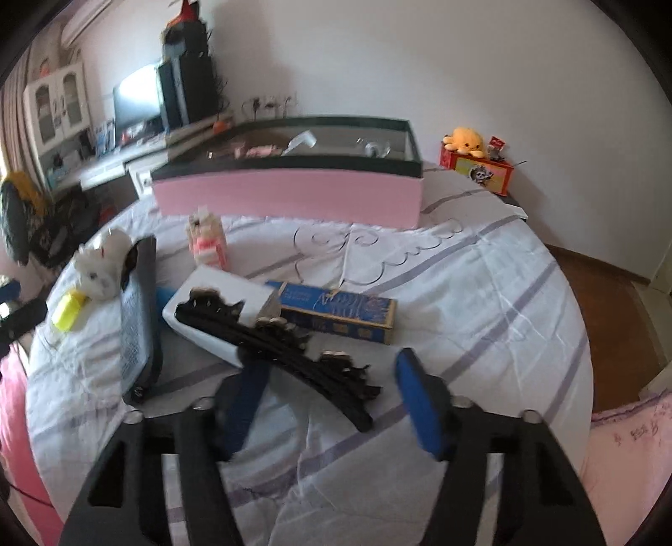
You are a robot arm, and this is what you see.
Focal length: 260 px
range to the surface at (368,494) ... 7.7 cm.
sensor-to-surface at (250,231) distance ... 21.1 cm.
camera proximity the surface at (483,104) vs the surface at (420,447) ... The surface at (420,447).
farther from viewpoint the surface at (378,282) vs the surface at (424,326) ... The surface at (378,282).
